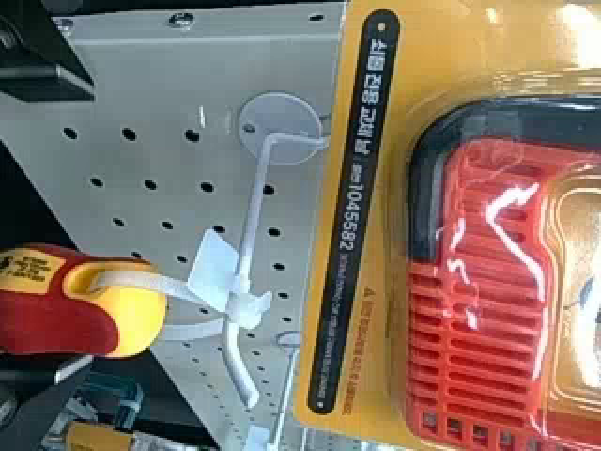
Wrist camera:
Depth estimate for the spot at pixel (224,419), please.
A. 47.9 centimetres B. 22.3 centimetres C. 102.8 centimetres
A

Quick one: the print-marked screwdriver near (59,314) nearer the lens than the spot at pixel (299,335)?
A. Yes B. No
A

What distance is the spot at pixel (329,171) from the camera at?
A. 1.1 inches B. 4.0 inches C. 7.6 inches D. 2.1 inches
B

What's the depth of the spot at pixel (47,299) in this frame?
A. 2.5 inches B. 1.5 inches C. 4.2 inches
C

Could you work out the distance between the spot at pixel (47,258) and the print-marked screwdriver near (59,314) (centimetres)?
1.6 centimetres

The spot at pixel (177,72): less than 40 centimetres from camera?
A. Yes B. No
A

